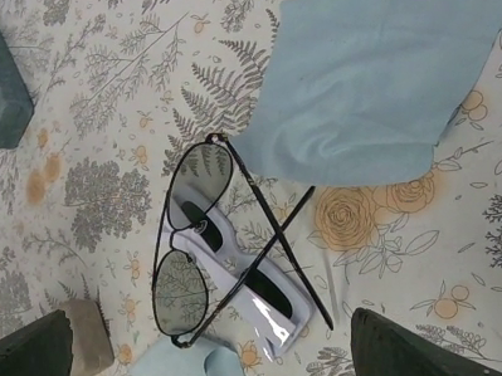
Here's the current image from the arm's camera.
[request] distance left right from fingers to the light blue cloth @ 379,54? (in mm) No need to be exact.
[reply] right: 95
[request] So how far away from us is the light blue cloth @ 379,54 in this picture? (in mm) No need to be exact. Just the number.
[reply] 277
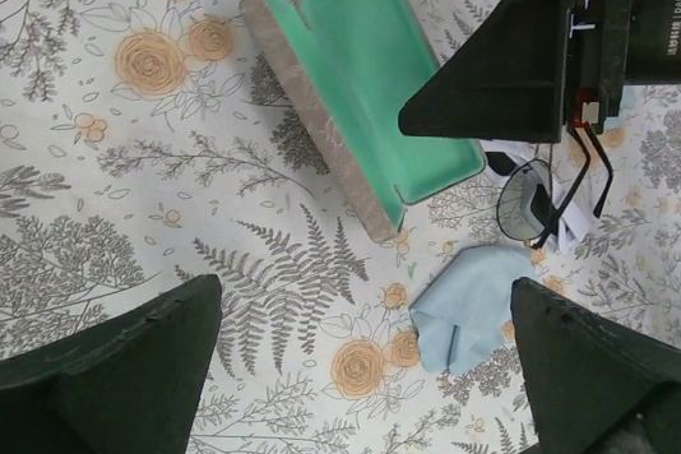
[request] distance left right from fingers to the small cloth @ 459,316? (in mm) No need to be exact.
[reply] right: 70
[request] So how far away from us is the small cloth @ 459,316 in this picture? (in mm) No need to be exact. Just the number.
[reply] 378
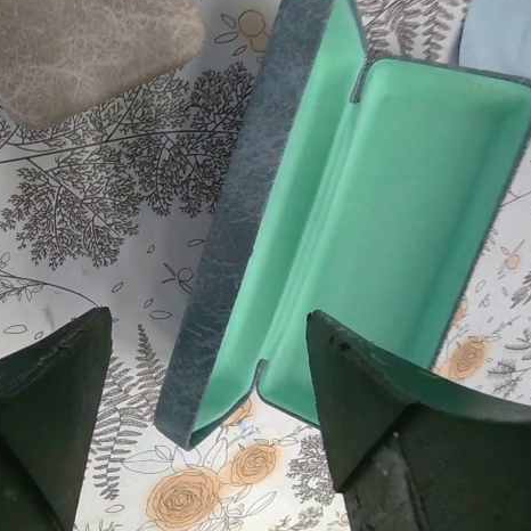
[request] distance left right from fingers to the light blue cloth @ 519,32? (in mm) No need to be exact.
[reply] right: 150
[request] So how far away from us is the light blue cloth @ 519,32 in this picture? (in mm) No need to be exact. Just the number.
[reply] 214
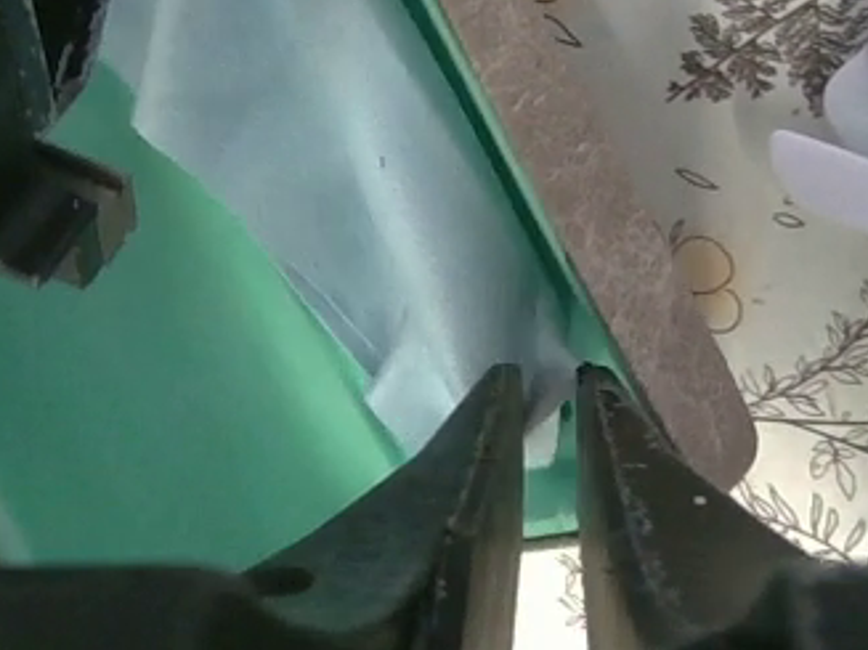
[request] distance left right from fingers to the light blue cloth @ 423,245? (in mm) No need to be exact.
[reply] left: 17
[request] So how far away from us is the light blue cloth @ 423,245 in this picture? (in mm) No need to be exact. Just the number.
[reply] 149
